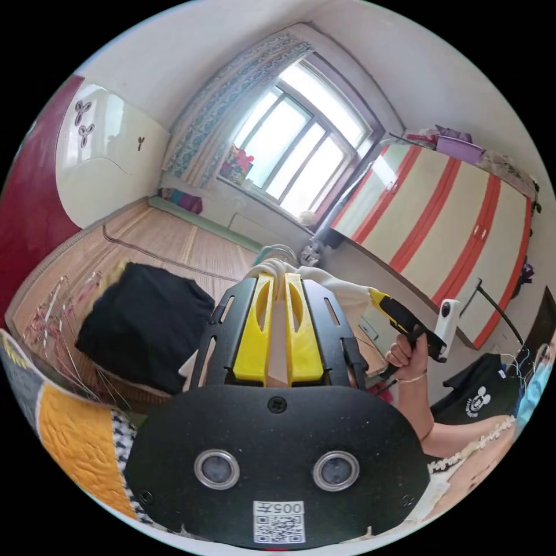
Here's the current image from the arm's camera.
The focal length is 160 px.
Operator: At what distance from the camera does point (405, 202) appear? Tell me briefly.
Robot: Looks like 114 centimeters.
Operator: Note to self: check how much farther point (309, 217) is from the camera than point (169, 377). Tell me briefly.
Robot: Roughly 188 centimeters farther from the camera.
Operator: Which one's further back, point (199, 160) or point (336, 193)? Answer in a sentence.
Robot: That's point (336, 193).
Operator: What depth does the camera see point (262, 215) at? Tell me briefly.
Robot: Maybe 184 centimeters.
